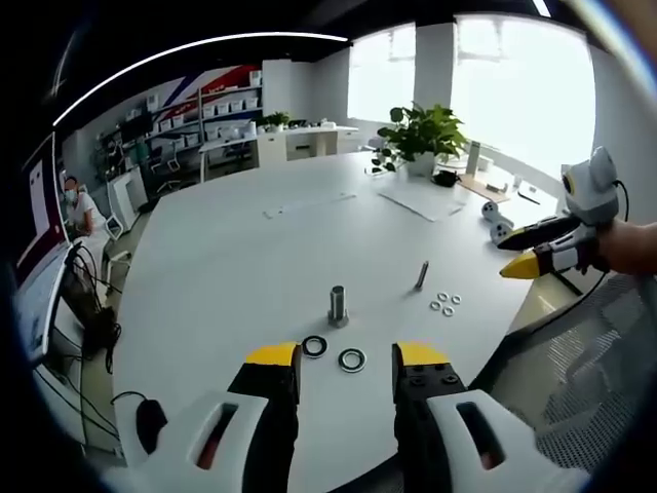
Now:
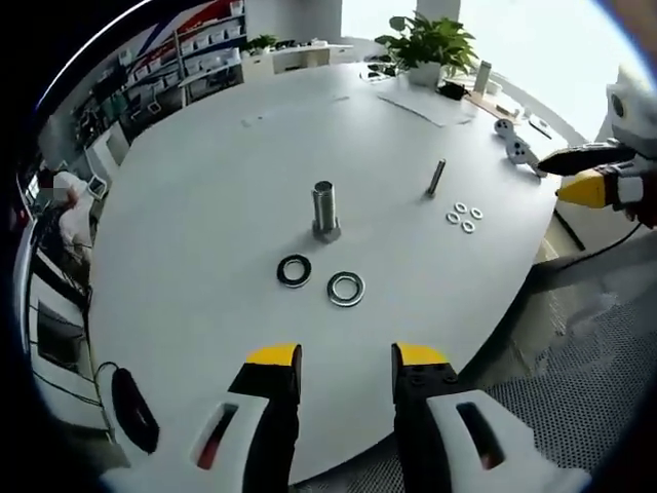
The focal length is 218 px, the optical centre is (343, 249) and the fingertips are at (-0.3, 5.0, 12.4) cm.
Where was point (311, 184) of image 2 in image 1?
[329, 287]
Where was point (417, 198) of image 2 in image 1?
[408, 291]
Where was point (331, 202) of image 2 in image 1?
[342, 300]
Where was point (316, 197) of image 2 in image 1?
[332, 297]
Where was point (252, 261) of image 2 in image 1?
[272, 334]
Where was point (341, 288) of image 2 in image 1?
[349, 360]
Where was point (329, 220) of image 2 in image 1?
[340, 312]
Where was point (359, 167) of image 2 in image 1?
[363, 267]
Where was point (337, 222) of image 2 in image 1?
[346, 312]
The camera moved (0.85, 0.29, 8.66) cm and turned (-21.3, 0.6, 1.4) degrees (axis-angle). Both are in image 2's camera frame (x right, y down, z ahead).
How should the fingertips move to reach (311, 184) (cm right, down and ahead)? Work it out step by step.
Match in image 1: (329, 287)
Lens distortion: too large to triangulate
Depth ≈ 28.9 cm
Right of the camera ≈ -4.4 cm
Down from the camera ≈ -9.0 cm
Offset = (right, down, depth) − fingertips = (-4.4, -9.0, 28.9) − (-0.3, 5.0, 12.4) = (-4.1, -14.0, 16.5) cm
If I closed now, would that point be between the fingertips? no
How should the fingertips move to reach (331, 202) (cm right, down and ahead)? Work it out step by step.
Match in image 1: (342, 300)
Lens distortion: too large to triangulate
Depth ≈ 20.1 cm
Right of the camera = (x − centre x) × depth ÷ focal length = (331 − 343) × 20.1 ÷ 218 = -1.1 cm
Down from the camera = (y − centre y) × depth ÷ focal length = (202 − 249) × 20.1 ÷ 218 = -4.3 cm
Offset = (right, down, depth) − fingertips = (-1.1, -4.3, 20.1) − (-0.3, 5.0, 12.4) = (-0.8, -9.3, 7.7) cm
If I closed now, would that point be between the fingertips? no
